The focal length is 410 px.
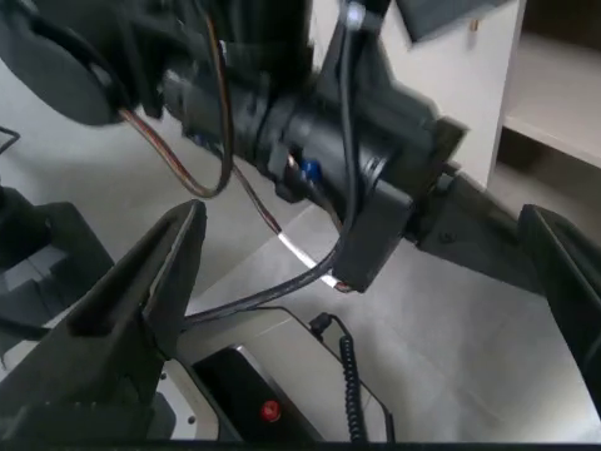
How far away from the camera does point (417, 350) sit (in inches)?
33.48

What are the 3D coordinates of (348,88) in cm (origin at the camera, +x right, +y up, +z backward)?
(1.9, 5.3, -15.7)

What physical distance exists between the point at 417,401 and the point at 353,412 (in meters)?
0.293

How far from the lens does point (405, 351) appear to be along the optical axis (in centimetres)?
85.7

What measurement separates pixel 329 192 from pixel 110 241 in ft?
2.605

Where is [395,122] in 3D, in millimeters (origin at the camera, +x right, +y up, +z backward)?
(40, 43, -168)

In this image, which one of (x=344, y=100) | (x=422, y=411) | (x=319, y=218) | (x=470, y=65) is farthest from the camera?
(x=319, y=218)

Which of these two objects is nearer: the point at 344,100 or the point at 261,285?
the point at 344,100

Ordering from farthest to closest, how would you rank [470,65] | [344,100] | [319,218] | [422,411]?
[319,218] → [422,411] → [470,65] → [344,100]

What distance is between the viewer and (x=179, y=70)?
0.659 feet

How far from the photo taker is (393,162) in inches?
6.30

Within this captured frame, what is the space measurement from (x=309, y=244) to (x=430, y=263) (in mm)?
312

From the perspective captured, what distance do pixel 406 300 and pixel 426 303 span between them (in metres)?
0.045

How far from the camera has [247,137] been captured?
0.190 m

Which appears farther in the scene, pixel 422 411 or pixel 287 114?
pixel 422 411

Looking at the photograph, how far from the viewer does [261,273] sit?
3.538 ft

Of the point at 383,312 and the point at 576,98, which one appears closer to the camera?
the point at 576,98

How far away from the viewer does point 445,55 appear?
23.10 inches

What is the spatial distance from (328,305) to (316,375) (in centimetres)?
35.0

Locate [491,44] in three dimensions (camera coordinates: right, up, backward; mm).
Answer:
(250, 237, -512)

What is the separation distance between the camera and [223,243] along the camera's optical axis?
1.043m

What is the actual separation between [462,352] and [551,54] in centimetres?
58.1

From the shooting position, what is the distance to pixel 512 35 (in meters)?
0.480
